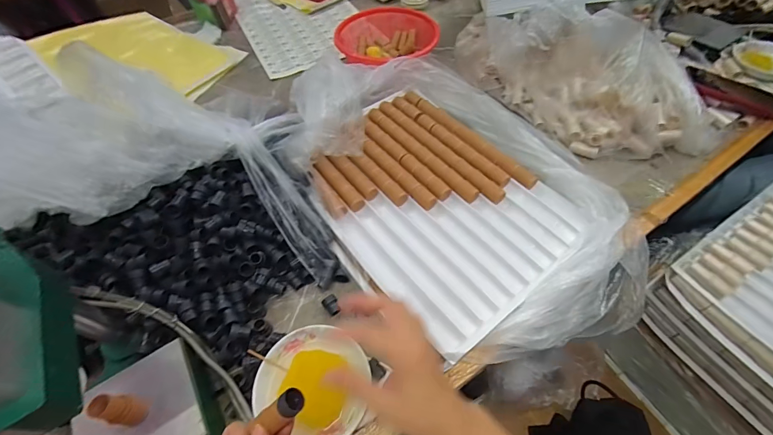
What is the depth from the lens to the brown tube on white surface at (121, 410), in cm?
34.2
